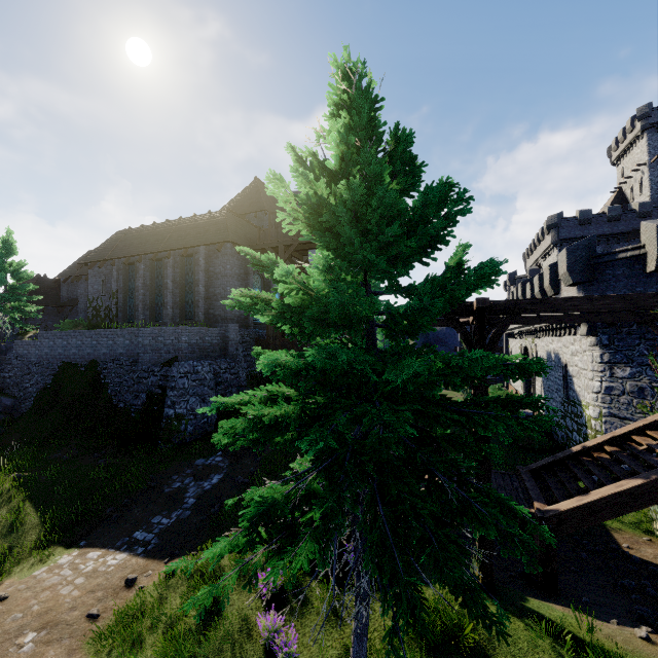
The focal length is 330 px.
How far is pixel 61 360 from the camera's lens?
22.1m

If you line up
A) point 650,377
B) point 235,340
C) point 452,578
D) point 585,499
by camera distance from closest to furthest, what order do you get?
1. point 452,578
2. point 585,499
3. point 650,377
4. point 235,340

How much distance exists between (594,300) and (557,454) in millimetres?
6393

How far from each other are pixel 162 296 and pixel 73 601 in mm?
19688

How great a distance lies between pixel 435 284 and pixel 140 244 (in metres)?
28.2

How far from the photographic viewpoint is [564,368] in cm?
2031

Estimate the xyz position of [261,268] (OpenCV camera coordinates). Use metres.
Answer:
(-1.06, -0.95, 5.20)

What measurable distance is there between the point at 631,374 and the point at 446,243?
15.7 m

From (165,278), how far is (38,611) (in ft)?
67.2

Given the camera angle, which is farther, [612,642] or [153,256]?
[153,256]

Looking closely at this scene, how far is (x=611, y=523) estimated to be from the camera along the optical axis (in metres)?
12.3

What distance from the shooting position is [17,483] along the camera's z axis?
1343 cm

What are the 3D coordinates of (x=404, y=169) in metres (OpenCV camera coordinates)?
(1.20, -2.55, 5.25)

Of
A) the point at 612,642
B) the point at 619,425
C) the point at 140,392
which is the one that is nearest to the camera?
the point at 612,642

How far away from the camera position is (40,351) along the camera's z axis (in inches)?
906

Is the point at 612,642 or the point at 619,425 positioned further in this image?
the point at 619,425

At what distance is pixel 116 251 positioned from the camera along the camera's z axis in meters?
27.1

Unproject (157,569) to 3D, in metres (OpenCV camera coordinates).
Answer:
(-4.83, 6.77, 9.28)

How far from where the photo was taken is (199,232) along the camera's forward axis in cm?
2419

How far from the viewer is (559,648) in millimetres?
5922

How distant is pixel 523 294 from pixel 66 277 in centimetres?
4429

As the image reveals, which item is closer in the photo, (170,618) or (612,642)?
(612,642)

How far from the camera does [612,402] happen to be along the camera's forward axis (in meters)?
15.4
